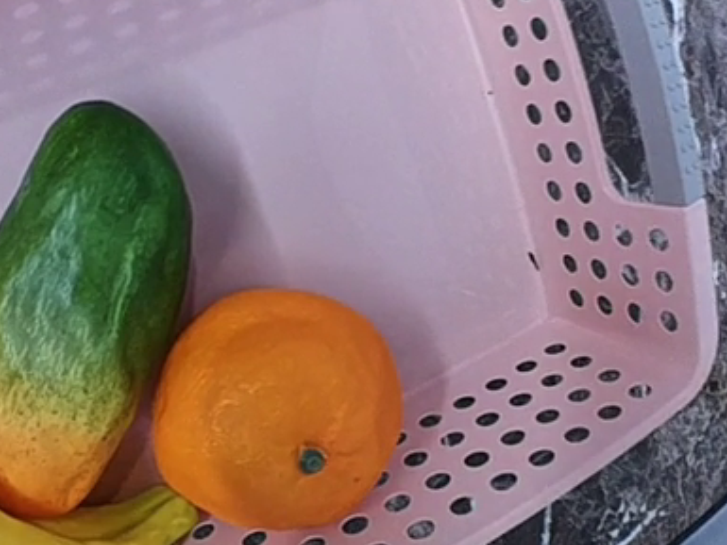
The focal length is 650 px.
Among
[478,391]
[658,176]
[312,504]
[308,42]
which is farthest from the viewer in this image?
[478,391]

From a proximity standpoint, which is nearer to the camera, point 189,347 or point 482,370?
point 189,347

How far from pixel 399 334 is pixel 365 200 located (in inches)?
2.04

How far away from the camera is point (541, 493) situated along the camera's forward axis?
17.8 centimetres

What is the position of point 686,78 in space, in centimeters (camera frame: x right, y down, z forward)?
(16.5, -9.6, 29.0)

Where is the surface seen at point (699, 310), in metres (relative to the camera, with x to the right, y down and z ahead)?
(0.111, 0.012, 0.194)

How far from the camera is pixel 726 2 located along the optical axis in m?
0.30

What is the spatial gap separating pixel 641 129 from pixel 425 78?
0.08 m

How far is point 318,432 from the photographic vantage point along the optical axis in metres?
0.16

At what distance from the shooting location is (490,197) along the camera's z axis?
24.7cm

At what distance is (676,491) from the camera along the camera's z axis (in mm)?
342

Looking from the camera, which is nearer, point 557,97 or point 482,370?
point 557,97

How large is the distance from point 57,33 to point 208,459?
13.7 cm

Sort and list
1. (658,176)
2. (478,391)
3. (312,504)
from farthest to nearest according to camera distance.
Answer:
(478,391) → (658,176) → (312,504)

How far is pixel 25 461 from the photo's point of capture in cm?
14.8

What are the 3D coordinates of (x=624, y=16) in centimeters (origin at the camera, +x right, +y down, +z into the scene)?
(7.9, -7.4, 17.2)

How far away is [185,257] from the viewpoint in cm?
16.8

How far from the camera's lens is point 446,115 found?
23.4cm

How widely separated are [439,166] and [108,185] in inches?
4.96

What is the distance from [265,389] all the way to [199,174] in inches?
3.16

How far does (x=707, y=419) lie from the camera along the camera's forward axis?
13.42 inches

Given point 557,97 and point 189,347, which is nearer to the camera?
point 189,347

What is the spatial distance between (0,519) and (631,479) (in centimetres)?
30.4
